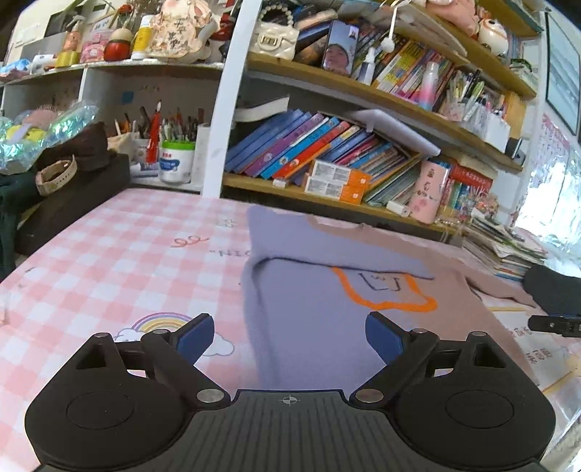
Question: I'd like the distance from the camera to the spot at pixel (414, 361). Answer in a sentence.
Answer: The spot at pixel (414, 361) sits 7.3 cm from the camera.

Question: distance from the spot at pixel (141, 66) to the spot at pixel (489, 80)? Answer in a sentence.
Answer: The vector from the spot at pixel (141, 66) to the spot at pixel (489, 80) has a length of 102.7 cm.

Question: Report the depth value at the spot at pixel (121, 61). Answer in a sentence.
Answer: The estimated depth of the spot at pixel (121, 61) from the camera is 43.8 cm.

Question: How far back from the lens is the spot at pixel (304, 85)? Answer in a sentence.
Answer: From the lens, the spot at pixel (304, 85) is about 58.6 cm away.

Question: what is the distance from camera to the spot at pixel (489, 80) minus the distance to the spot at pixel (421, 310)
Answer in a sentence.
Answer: Compared with the spot at pixel (421, 310), the spot at pixel (489, 80) is farther from the lens by 26.4 cm.

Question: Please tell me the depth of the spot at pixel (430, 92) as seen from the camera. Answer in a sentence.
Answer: Along the camera's viewing axis, the spot at pixel (430, 92) is 54.7 cm out.

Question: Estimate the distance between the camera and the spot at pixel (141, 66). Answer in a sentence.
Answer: From the look of it, the spot at pixel (141, 66) is 47.6 cm from the camera.

